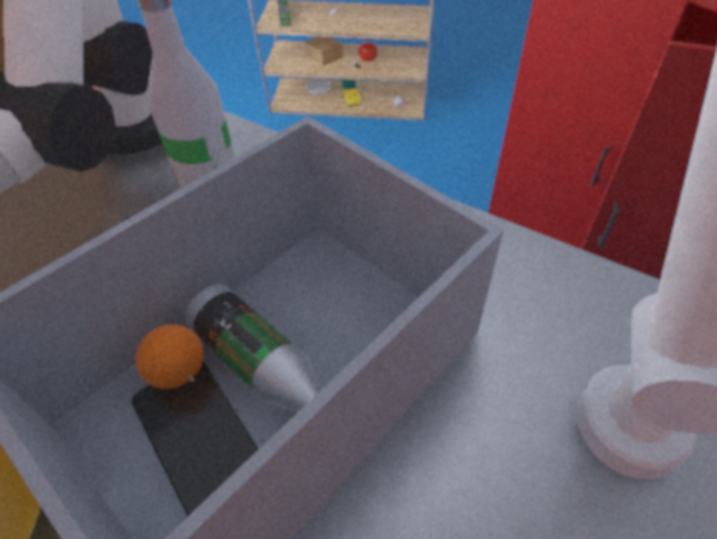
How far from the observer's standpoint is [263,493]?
1.227ft

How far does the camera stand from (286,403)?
1.688 ft

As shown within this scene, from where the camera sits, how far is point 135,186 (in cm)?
77.4

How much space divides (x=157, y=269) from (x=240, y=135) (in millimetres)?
374

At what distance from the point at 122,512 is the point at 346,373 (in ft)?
0.875

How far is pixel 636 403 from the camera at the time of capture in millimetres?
416

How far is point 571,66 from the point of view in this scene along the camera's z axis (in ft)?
4.138

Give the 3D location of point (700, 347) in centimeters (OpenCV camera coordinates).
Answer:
(24.1, 5.5, 36.3)

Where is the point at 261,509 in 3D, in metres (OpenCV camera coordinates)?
(-0.067, 0.167, 0.387)

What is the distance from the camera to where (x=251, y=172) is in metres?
0.558

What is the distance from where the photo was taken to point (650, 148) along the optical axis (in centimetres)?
103.2

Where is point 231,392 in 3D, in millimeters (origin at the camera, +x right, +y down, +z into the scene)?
(-130, 125, 564)

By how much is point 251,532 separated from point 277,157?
0.356 meters

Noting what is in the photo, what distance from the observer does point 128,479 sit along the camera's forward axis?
51.3cm

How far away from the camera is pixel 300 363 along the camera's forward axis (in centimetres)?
52.3
